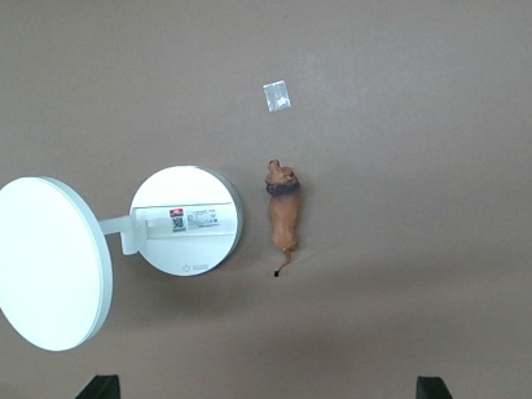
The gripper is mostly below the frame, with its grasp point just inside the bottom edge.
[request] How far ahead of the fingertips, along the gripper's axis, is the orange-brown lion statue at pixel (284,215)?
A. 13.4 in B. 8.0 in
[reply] A
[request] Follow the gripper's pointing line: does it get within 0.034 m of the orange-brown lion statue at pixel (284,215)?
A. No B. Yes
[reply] B
